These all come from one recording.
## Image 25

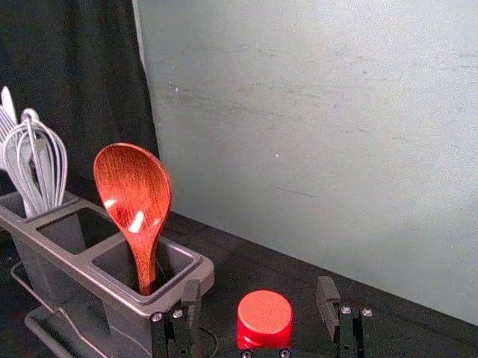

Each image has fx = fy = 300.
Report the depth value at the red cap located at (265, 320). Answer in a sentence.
Measured from the camera, the red cap located at (265, 320) is 149 mm away.

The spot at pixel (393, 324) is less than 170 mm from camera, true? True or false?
False

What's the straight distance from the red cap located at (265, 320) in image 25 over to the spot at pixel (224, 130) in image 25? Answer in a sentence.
The straight-line distance between the red cap located at (265, 320) in image 25 and the spot at pixel (224, 130) in image 25 is 687 mm.

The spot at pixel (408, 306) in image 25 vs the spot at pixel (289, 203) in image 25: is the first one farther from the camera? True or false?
False

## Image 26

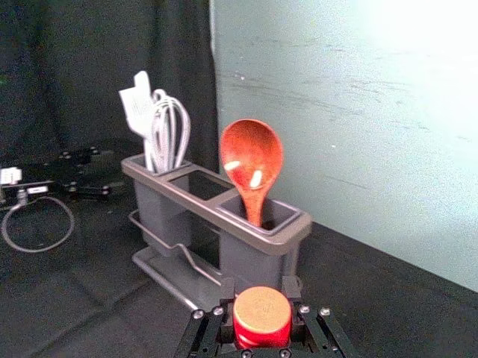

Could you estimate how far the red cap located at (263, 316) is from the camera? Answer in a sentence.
The scene depth at the red cap located at (263, 316) is 127 mm.

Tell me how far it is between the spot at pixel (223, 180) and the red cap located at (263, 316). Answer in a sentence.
Measured point to point, the spot at pixel (223, 180) and the red cap located at (263, 316) are 207 mm apart.

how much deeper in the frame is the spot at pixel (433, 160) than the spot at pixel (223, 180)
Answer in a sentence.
The front-to-back separation from the spot at pixel (223, 180) back to the spot at pixel (433, 160) is 318 mm.

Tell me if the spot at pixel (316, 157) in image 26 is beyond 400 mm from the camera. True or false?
True

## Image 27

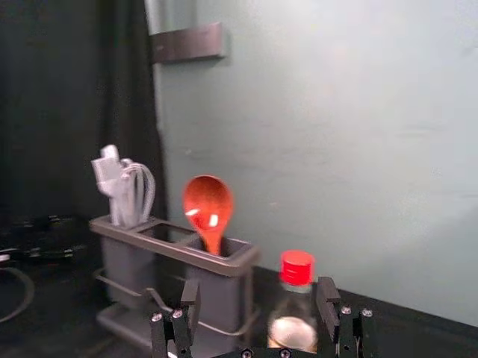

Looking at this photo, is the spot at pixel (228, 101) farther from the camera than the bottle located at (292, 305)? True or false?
True

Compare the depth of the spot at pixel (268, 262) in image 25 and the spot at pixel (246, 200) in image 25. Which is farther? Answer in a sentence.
Checking the spot at pixel (268, 262) in image 25 against the spot at pixel (246, 200) in image 25, the farther from the camera turns out to be the spot at pixel (246, 200) in image 25.

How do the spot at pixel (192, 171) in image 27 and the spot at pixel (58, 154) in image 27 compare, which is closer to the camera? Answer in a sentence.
Of the spot at pixel (192, 171) in image 27 and the spot at pixel (58, 154) in image 27, the one in front from the camera's view is the spot at pixel (58, 154) in image 27.

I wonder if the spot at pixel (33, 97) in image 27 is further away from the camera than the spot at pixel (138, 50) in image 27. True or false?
False

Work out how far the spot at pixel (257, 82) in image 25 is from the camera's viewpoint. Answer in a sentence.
From the lens, the spot at pixel (257, 82) in image 25 is about 701 mm away.

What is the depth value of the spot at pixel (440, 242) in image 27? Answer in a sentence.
The scene depth at the spot at pixel (440, 242) in image 27 is 699 mm.

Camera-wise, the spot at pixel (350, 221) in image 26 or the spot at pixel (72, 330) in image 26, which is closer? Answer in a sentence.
Weighing the spot at pixel (350, 221) in image 26 against the spot at pixel (72, 330) in image 26 for camera distance, the nearer is the spot at pixel (72, 330) in image 26.

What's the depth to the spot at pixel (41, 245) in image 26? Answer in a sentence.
The distance from the camera to the spot at pixel (41, 245) in image 26 is 458 mm.

